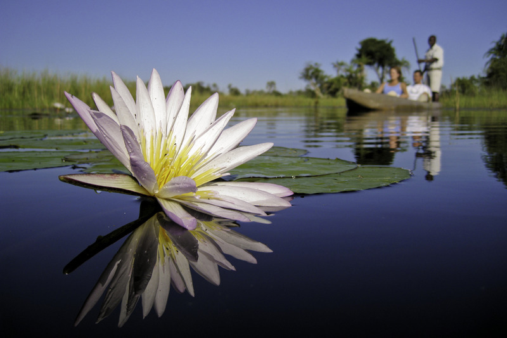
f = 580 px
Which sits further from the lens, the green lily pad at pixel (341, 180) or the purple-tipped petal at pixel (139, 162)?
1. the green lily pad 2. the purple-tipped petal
1
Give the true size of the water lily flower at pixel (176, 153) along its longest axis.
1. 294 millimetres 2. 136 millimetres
2
